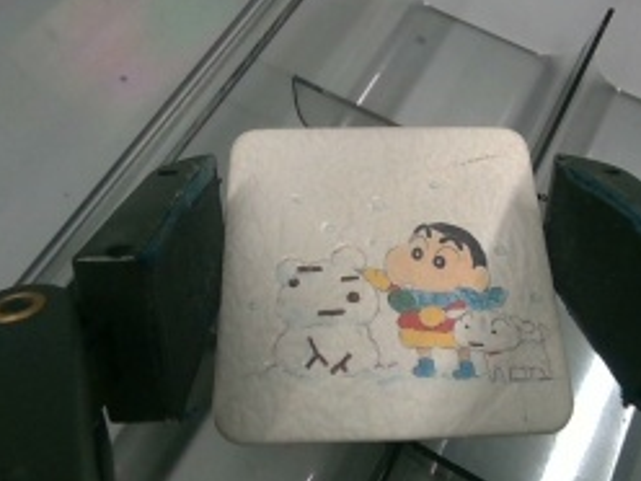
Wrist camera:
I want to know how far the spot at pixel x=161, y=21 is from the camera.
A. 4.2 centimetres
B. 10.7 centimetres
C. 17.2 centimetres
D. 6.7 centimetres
C.

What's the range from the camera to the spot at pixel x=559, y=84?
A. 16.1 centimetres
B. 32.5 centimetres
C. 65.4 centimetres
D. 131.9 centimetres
A.

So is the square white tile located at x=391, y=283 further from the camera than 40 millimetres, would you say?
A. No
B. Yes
B.

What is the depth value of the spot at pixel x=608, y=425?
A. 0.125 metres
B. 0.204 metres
A.

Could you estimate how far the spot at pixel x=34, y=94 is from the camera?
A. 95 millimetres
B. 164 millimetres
B.

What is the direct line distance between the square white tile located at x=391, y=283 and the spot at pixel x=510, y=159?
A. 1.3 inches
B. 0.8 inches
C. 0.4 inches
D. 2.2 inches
A.

